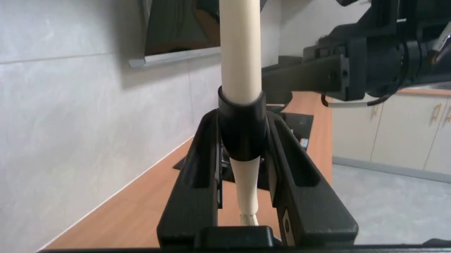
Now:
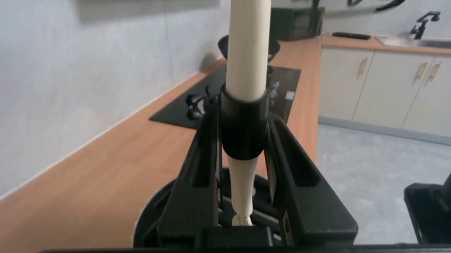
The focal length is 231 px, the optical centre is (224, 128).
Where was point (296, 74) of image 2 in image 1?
[309, 119]
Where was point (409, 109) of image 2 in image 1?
[429, 149]
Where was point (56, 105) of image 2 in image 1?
[97, 158]
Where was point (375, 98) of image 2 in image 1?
[392, 139]
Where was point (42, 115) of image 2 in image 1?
[85, 168]
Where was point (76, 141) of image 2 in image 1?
[109, 189]
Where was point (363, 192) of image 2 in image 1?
[389, 239]
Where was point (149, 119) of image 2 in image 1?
[173, 167]
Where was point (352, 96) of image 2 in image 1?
[368, 137]
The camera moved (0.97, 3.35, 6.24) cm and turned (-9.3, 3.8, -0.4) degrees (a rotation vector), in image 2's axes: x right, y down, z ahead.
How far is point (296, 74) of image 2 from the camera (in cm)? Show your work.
Same point in image 1: (309, 119)
Lens distortion: small
With the camera's turn undone = (309, 119) rotated by (9.3, -3.8, 0.4) degrees = (294, 82)
Parallax in y = 82 − 74 = 8 px, too small to triangulate
Estimated depth ≈ 106.4 cm
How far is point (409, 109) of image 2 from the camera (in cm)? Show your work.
Same point in image 1: (429, 149)
Lens distortion: small
With the camera's turn undone = (429, 149) rotated by (9.3, -3.8, 0.4) degrees = (403, 113)
Parallax in x = 403 − 409 = -6 px, too small to triangulate
Estimated depth ≈ 164.6 cm
